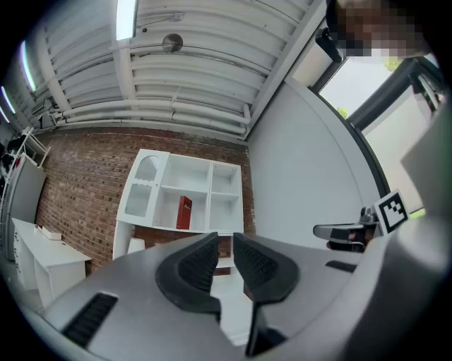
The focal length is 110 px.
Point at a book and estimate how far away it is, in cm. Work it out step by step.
Pixel: (184, 212)
Opposite edges: (182, 229), (186, 196)
Size in pixels = sqrt((186 - 182)**2 + (229 - 196)**2) = 33 px
Physical size ~ 25.3 cm
Depth = focal length * physical size / size in pixels = 110 * 25.3 / 33 = 84.3 cm
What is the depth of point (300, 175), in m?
0.739
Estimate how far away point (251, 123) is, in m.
1.487
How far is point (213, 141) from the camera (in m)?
1.564
